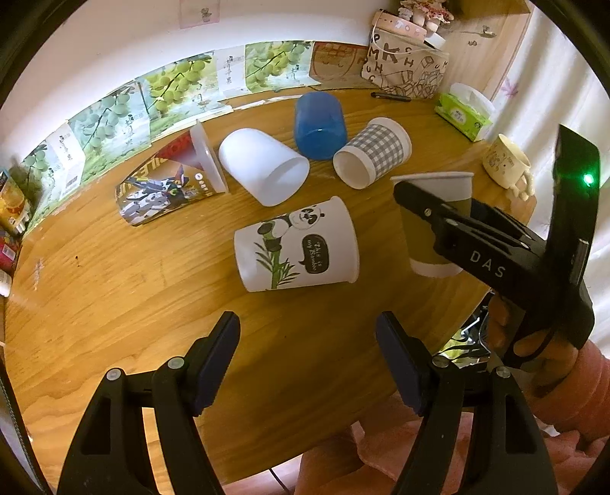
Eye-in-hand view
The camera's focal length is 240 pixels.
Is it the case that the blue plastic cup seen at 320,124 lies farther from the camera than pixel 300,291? yes
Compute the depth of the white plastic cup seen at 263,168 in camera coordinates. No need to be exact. 205 mm
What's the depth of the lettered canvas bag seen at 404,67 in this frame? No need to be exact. 365 mm
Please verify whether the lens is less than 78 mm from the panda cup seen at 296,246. no
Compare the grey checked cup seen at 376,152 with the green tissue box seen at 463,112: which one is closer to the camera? the grey checked cup
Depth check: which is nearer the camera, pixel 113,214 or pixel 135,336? pixel 135,336
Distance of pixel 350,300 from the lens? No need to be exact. 208 mm
